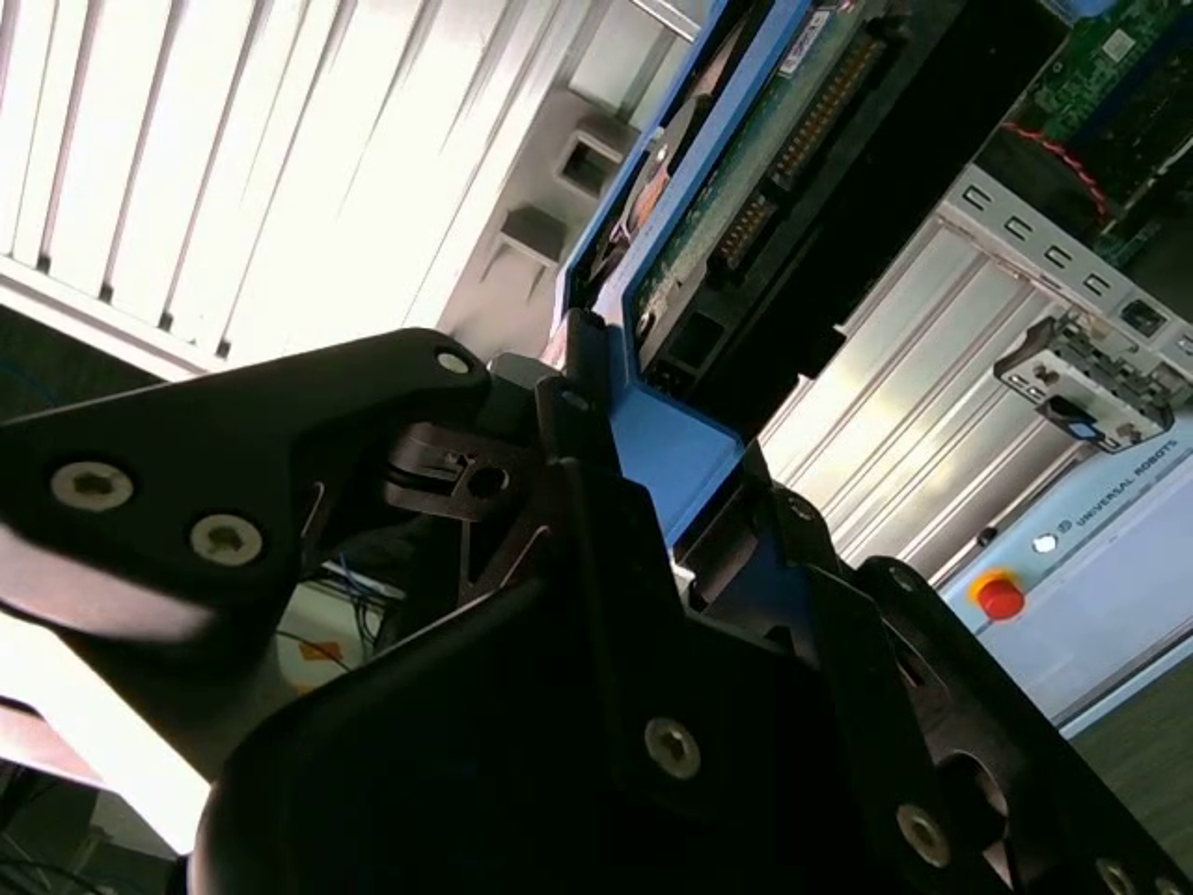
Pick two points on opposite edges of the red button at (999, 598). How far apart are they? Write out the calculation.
Actual span ~ 3.0 cm
Endpoints: (986, 582), (1014, 616)
Apparent span = sqrt((1014 - 986)**2 + (616 - 582)**2) = 44 px
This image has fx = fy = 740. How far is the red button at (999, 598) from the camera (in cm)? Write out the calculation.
Distance = focal length * actual span / apparent span = 740 * 3.0 / 44 = 50.5 cm
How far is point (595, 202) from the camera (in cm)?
40.7
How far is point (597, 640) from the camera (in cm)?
7.4
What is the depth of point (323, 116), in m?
0.427
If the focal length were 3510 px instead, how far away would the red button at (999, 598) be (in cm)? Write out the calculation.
Distance = focal length * actual span / apparent span = 3510 * 3.0 / 44 = 239.3 cm
